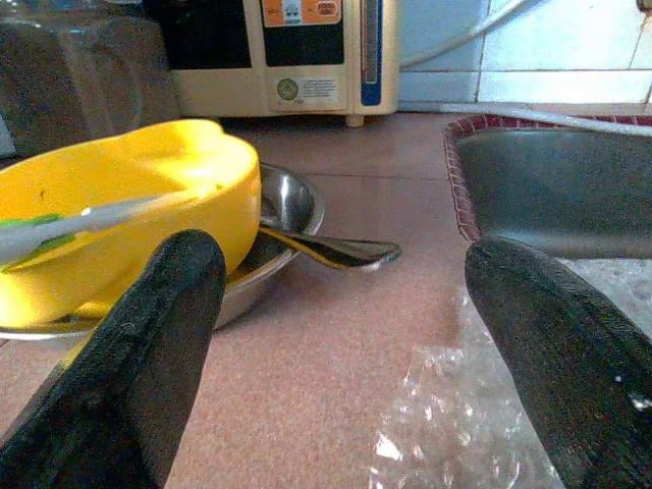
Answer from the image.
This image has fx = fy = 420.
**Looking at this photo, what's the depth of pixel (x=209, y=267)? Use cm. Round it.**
It's 9 centimeters away.

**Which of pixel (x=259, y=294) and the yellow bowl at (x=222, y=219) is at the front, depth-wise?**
The yellow bowl at (x=222, y=219), it seems.

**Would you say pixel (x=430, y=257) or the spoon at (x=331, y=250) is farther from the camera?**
It's pixel (x=430, y=257).

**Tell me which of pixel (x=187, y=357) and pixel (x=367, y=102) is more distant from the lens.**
Pixel (x=367, y=102) lies farther out.

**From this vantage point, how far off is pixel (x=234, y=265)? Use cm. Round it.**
That's 17 centimeters.

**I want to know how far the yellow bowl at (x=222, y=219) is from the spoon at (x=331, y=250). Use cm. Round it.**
4 centimeters or so.

